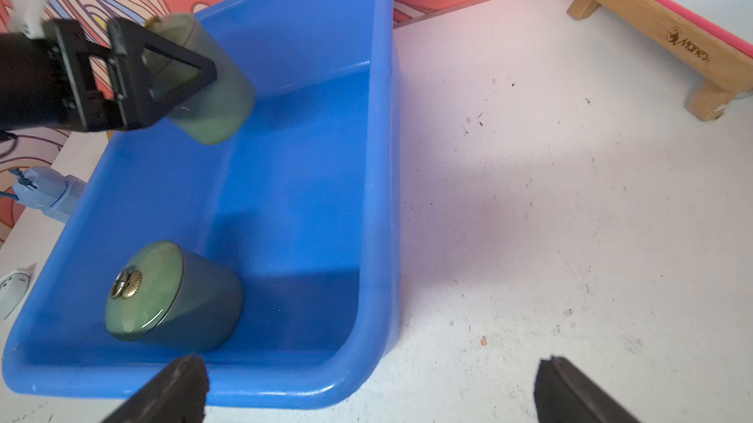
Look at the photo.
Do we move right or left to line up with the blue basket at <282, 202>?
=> Left
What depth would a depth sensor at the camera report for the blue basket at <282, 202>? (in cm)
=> 40.2 cm
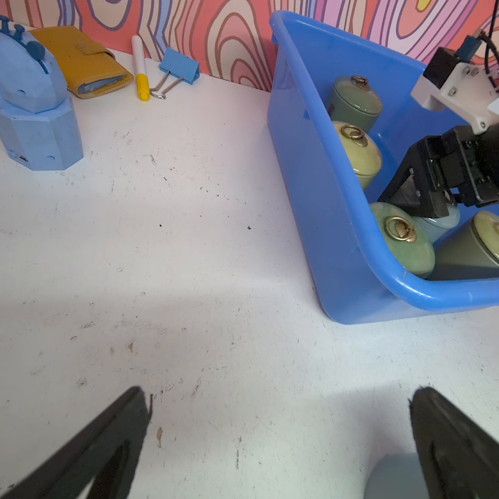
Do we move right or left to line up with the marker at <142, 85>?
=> Left
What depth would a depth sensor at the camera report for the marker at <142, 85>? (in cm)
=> 36.5 cm
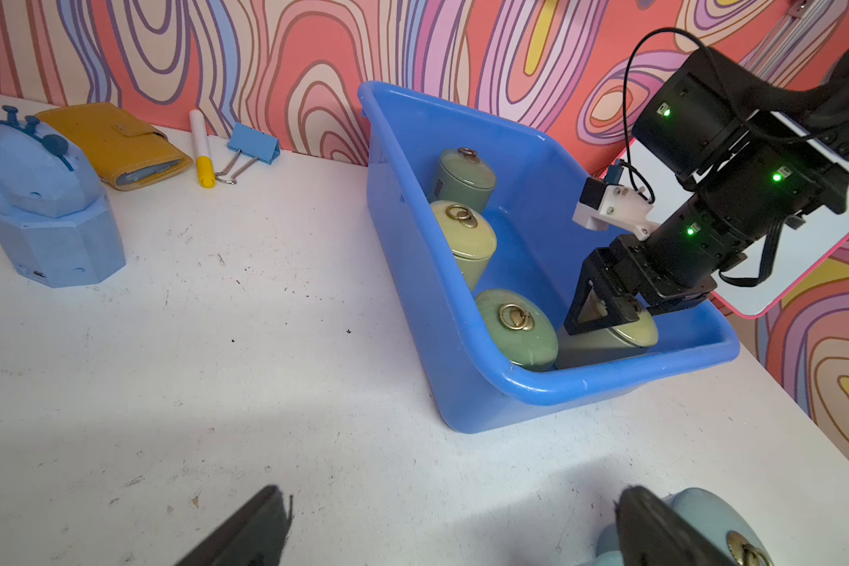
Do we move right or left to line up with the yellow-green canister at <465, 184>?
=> Right
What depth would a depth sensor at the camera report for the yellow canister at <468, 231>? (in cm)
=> 33.0 cm
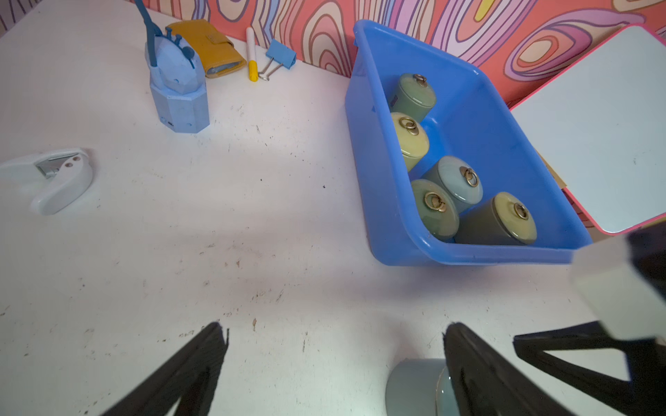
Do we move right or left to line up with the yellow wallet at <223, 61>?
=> Left
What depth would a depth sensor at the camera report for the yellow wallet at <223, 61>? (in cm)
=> 37.4 cm
